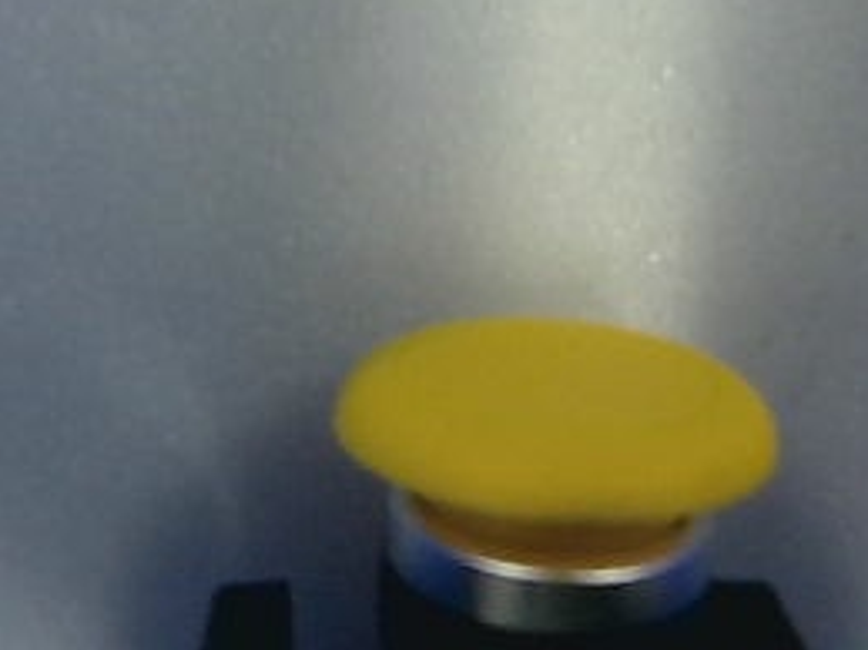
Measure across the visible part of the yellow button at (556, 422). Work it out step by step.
True size ~ 4.3 cm
Opposite edges: (336, 422), (772, 422)
Apparent size = 772 - 336 = 436 px
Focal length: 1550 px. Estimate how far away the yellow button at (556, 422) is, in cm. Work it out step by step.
Depth = focal length * true size / apparent size = 1550 * 4.3 / 436 = 15.3 cm
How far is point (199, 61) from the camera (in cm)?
16.1
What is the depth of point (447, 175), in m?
0.164
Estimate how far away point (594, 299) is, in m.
0.166
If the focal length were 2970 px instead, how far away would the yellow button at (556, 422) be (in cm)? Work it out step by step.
Depth = focal length * true size / apparent size = 2970 * 4.3 / 436 = 29.3 cm
